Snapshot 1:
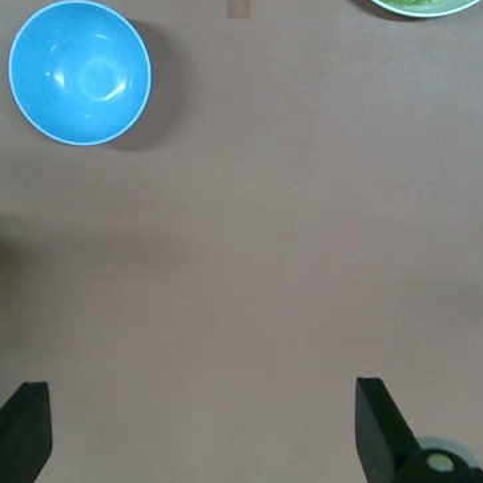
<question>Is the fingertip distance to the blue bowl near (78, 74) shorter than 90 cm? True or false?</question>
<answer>true</answer>
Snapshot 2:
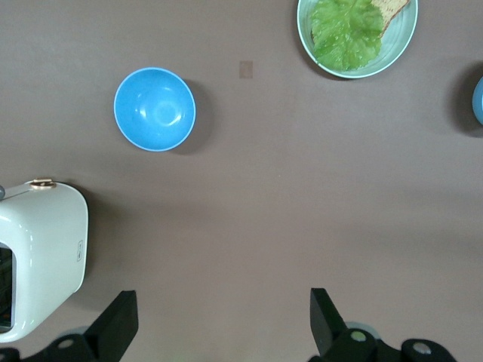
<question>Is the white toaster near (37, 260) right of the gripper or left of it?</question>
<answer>left</answer>
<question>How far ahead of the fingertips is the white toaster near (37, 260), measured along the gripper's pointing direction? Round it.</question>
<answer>26 cm</answer>
